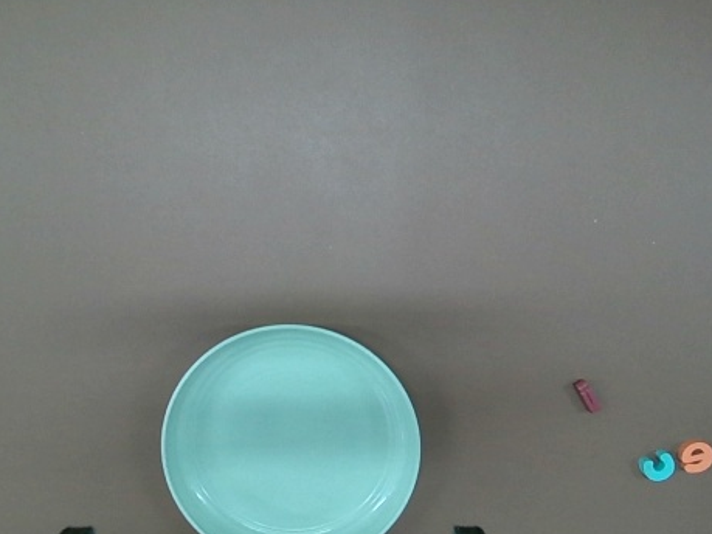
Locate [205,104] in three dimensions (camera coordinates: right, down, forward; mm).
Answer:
(-112, -119, 447)

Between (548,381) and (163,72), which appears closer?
(163,72)

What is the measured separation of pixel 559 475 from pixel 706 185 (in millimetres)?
250

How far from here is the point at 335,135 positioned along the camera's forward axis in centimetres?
45.5

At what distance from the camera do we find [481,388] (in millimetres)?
477

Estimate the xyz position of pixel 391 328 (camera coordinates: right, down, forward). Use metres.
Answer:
(0.027, 0.048, 0.470)

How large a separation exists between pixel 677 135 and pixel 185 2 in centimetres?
37.4

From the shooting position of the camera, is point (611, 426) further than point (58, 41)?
Yes

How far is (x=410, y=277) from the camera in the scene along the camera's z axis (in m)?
0.47

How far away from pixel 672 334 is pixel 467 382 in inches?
6.41

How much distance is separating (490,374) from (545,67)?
233 mm

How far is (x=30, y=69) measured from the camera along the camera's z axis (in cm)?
43.7

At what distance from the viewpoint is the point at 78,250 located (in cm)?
45.0

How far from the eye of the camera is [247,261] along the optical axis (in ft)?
1.50

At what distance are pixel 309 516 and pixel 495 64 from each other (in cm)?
37.6

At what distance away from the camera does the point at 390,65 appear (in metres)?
0.45

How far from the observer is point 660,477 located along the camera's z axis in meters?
0.49

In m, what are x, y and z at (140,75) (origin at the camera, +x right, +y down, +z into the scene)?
(-0.159, -0.141, 0.443)

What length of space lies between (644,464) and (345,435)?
242 millimetres

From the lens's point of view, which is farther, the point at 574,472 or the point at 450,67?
the point at 574,472

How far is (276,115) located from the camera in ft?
1.48
